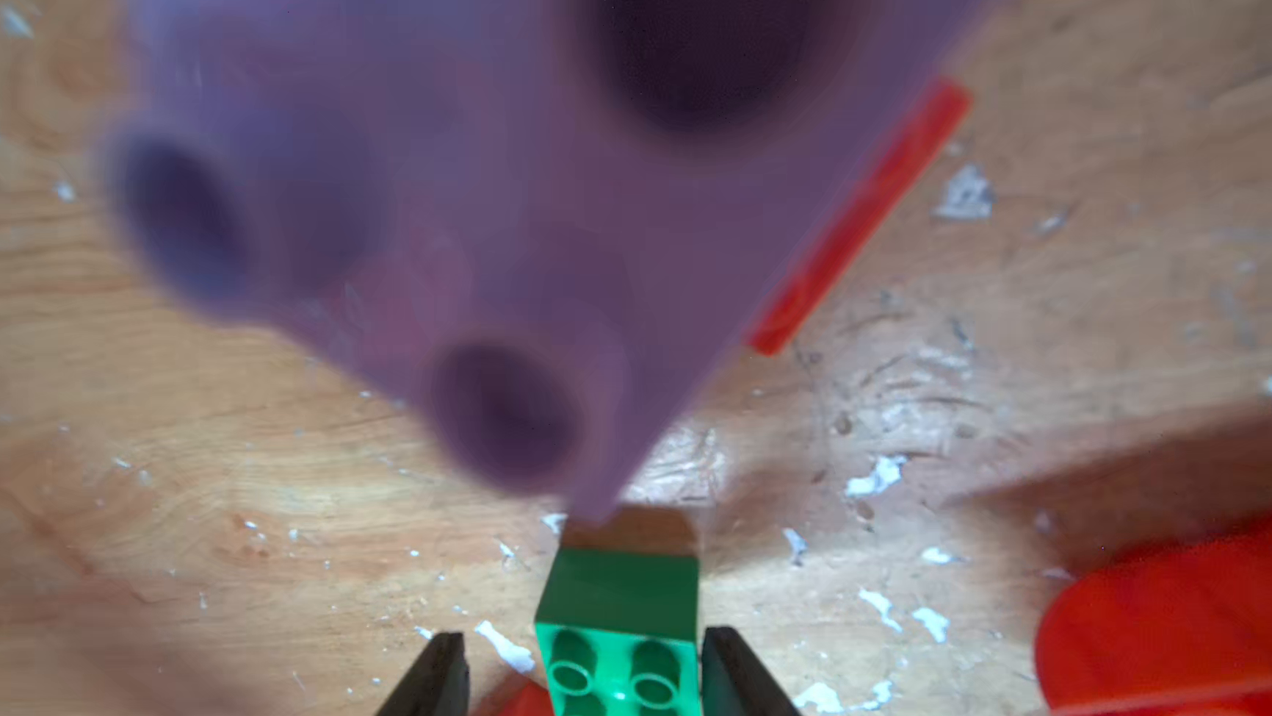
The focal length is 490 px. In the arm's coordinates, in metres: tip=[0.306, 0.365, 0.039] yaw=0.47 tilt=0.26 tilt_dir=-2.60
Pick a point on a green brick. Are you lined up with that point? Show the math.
Green brick: pixel (615, 617)
Where the gripper would land: (592, 635)
Offset right in the image ≈ 0.004 m
Offset up in the image ≈ 0.003 m
Image right, in the arm's axes = (cos(yaw), sin(yaw)) = (cos(0.47), sin(0.47)) = (0.892, 0.453)
Image up, in the arm's axes = (-sin(yaw), cos(yaw)) = (-0.453, 0.892)
Move = offset right · image right + offset up · image up = 0.004 · (0.892, 0.453) + 0.003 · (-0.453, 0.892) = (0.002, 0.004) m
Goal = tip + move = (0.306, 0.365) + (0.002, 0.004) = (0.308, 0.369) m
Length of the move = √(0.002² + 0.004²) = 0.004 m
Lined up (within 0.02 m)? 0.004 < 0.02, so yes
